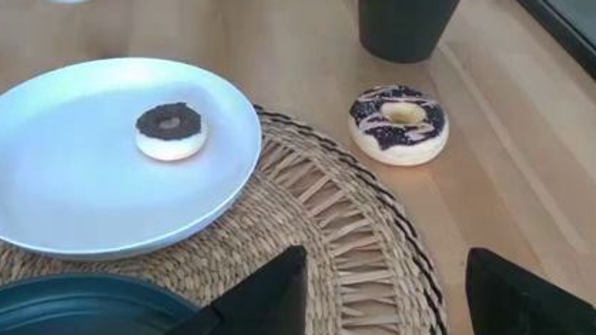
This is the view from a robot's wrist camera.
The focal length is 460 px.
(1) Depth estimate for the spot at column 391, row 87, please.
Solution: Close to 401 millimeters.
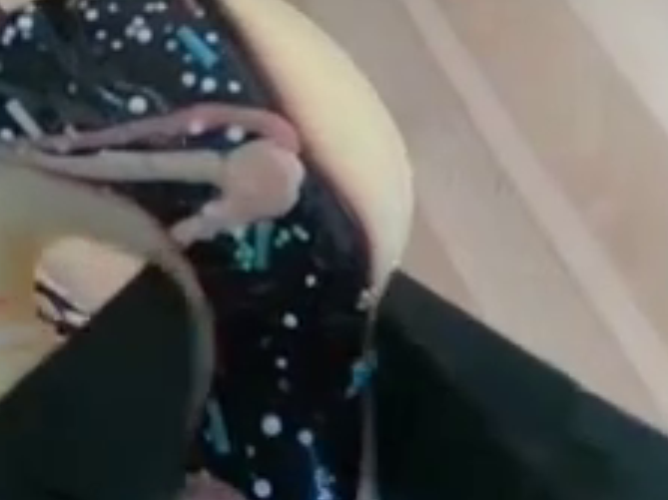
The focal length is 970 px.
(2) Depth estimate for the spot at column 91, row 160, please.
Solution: Close to 95 millimeters.
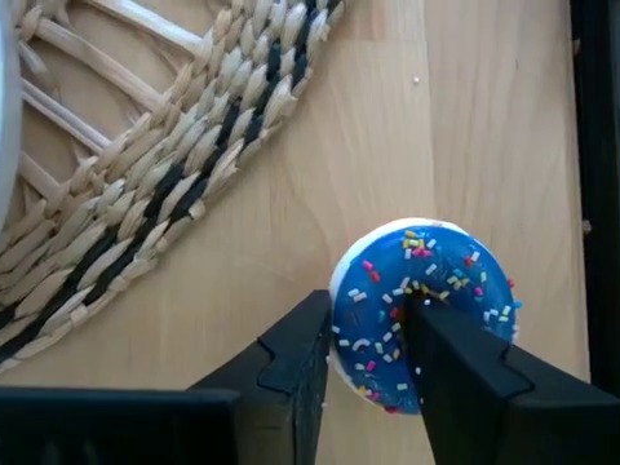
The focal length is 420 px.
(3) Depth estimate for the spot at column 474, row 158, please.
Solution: Close to 121 millimeters.
